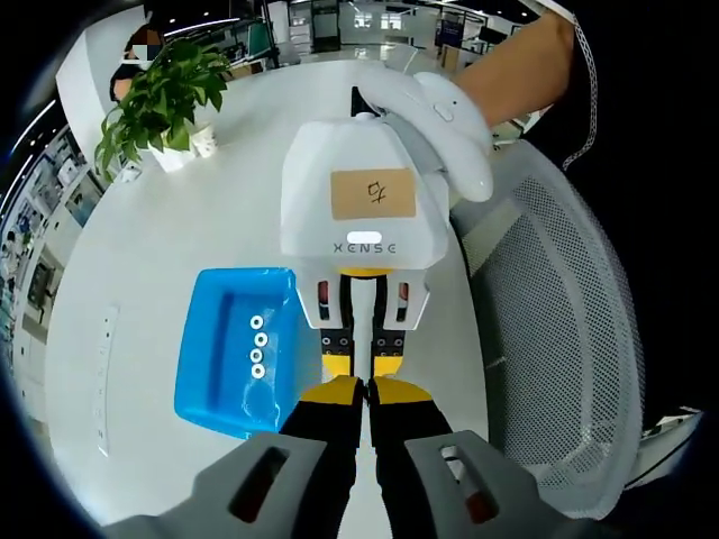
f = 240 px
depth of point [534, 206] 23.1 cm
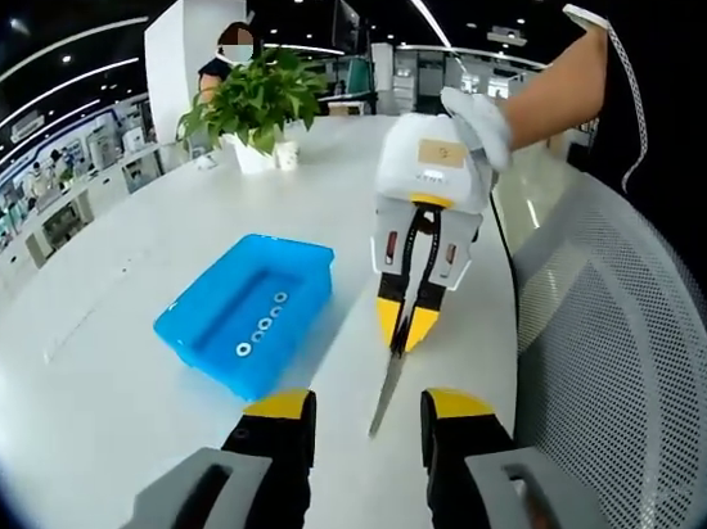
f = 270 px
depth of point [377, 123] 126.8 cm
